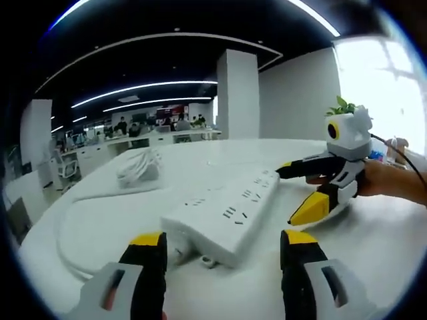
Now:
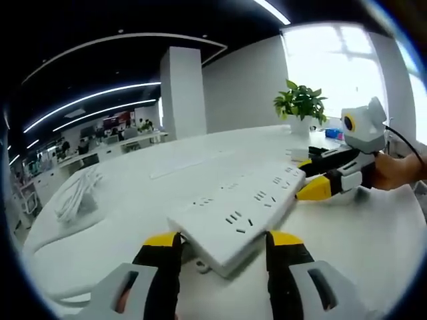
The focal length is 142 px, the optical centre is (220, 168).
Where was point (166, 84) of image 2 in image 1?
[223, 84]
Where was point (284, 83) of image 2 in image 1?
[335, 98]
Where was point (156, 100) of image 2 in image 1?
[211, 98]
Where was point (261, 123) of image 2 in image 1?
[312, 136]
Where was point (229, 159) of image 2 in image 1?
[280, 161]
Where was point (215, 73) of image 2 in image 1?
[271, 80]
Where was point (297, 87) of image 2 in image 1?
[347, 104]
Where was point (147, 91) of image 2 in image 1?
[203, 89]
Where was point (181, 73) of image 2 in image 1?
[238, 75]
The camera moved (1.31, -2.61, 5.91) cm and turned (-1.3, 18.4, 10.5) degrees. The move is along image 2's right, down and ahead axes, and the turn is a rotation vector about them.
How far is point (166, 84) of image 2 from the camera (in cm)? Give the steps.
Same point in image 1: (223, 84)
Lens distortion: too large to triangulate
Depth ≈ 230.6 cm
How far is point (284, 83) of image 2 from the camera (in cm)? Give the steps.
Same point in image 1: (335, 98)
Lens distortion: too large to triangulate
Depth ≈ 188.3 cm
